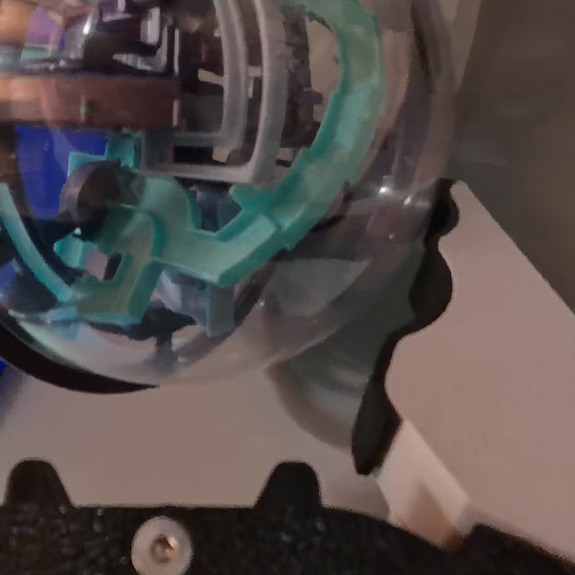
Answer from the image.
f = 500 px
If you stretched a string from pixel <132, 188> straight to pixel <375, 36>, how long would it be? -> 0.058 metres.
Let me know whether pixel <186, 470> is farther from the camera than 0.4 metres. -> No.
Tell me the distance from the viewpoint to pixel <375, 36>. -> 0.101 metres.
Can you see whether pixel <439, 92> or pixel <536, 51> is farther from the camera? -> Pixel <536, 51>.
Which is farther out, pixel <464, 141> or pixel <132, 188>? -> Pixel <464, 141>.
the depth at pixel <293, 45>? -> 0.093 metres.
